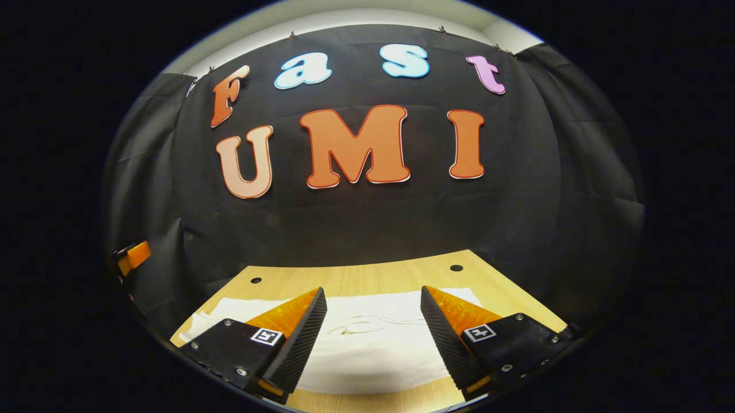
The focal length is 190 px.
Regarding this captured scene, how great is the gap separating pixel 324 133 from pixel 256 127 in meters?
0.283

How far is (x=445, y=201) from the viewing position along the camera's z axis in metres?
0.699

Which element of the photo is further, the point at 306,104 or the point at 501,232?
the point at 501,232

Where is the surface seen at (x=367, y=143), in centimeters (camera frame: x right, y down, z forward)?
(-0.3, -26.0, 58.8)

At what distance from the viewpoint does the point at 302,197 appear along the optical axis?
644mm

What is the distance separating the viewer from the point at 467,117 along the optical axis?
0.569 metres

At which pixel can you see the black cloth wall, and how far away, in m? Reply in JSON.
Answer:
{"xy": [367, 229], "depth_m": 0.714}

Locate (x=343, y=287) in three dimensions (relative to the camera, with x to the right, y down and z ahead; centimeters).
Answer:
(-9.4, 31.9, 61.6)

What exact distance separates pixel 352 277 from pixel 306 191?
41.7 centimetres

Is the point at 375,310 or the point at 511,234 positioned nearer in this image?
the point at 375,310

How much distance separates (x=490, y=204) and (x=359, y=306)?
73.1cm

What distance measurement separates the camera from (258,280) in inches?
25.52

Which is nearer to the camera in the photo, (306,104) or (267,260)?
(306,104)

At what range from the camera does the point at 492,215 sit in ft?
2.436

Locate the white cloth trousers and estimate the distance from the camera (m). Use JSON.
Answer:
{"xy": [373, 344], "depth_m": 0.317}

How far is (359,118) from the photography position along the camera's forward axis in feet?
1.837

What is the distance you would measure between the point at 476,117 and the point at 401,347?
90.7cm

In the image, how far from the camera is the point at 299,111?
0.540 meters

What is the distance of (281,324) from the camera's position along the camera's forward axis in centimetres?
8.2

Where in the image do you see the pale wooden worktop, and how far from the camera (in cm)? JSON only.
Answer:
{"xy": [356, 278], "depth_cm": 68.1}
